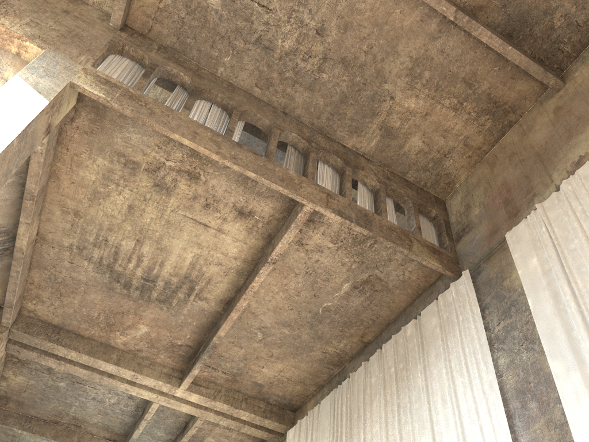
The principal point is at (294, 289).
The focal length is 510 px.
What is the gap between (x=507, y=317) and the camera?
28.4ft

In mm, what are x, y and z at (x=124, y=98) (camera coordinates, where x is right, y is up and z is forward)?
(-2850, 3206, 8476)

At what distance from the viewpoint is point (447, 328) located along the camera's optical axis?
9.87 m

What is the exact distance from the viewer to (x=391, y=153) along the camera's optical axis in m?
11.5

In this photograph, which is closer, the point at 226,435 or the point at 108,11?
the point at 108,11

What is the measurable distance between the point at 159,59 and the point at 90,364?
26.2 feet

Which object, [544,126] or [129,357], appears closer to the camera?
[544,126]

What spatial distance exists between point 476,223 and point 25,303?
11.0m

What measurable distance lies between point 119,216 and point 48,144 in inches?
80.9

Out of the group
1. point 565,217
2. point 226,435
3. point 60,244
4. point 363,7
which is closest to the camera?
point 565,217

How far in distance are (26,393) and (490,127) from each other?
49.9 feet

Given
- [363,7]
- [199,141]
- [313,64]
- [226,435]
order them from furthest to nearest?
[226,435] → [313,64] → [363,7] → [199,141]

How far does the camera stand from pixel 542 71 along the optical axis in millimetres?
9668

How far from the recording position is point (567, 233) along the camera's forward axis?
7972 mm

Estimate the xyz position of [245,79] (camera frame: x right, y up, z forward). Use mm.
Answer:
(-1031, 4395, 10602)

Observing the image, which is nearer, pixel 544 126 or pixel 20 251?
pixel 544 126

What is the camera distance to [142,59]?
385 inches

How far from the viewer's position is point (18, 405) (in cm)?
1642

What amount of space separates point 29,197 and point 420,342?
27.2 feet

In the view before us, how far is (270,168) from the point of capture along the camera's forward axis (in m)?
9.33

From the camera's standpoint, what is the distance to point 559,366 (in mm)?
7073

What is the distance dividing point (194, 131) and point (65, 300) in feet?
20.5

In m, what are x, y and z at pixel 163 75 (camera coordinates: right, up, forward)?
(-2.57, 4.20, 9.92)
